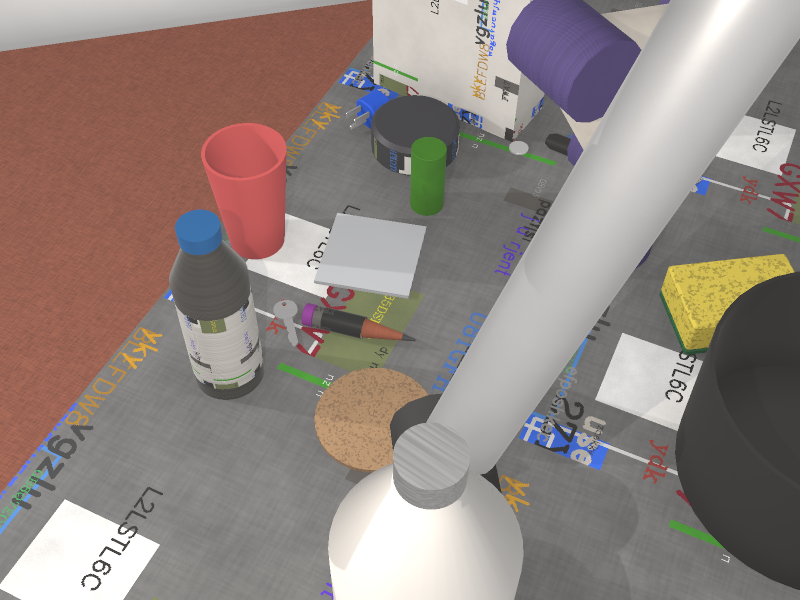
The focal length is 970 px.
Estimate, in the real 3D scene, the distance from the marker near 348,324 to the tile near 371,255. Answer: ~3.5 inches.
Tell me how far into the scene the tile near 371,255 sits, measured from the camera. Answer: ~33.6 inches.
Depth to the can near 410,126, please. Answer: ~36.0 inches.
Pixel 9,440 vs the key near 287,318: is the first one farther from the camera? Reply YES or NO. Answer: YES.
